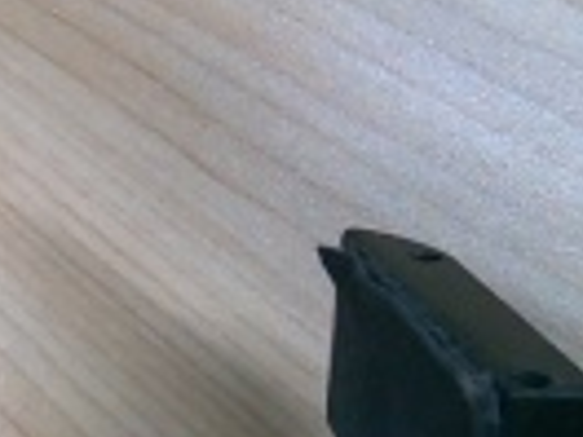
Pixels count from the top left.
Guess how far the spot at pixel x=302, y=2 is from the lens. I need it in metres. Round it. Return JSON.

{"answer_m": 0.14}

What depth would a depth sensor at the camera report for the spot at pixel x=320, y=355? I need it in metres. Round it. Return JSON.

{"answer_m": 0.13}

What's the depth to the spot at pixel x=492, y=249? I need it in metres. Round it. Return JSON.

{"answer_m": 0.13}

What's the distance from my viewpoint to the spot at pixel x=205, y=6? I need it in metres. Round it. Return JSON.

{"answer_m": 0.14}

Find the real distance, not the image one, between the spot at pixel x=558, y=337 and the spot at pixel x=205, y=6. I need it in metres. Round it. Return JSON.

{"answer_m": 0.06}

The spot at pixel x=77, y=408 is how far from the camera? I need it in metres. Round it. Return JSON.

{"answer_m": 0.12}

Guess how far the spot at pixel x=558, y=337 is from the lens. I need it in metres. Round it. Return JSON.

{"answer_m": 0.13}

